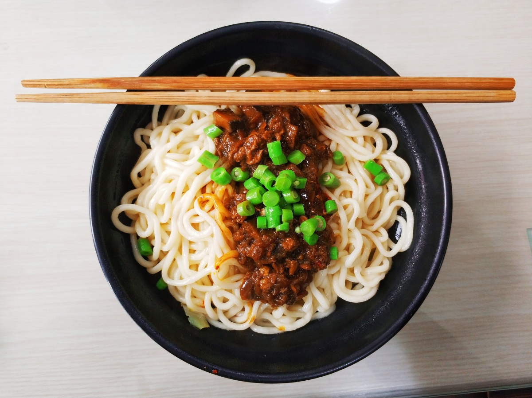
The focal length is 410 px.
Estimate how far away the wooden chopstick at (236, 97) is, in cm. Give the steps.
Opposite edges: (15, 97), (516, 97)
Real span ≈ 24.1 cm
Span in pixels = 516 - 15 = 501 px
Distance = focal length * real span / span in pixels = 410 * 24.1 / 501 = 19.7 cm
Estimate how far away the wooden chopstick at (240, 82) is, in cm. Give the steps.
Opposite edges: (20, 82), (516, 82)
Real span ≈ 23.9 cm
Span in pixels = 516 - 20 = 496 px
Distance = focal length * real span / span in pixels = 410 * 23.9 / 496 = 19.8 cm
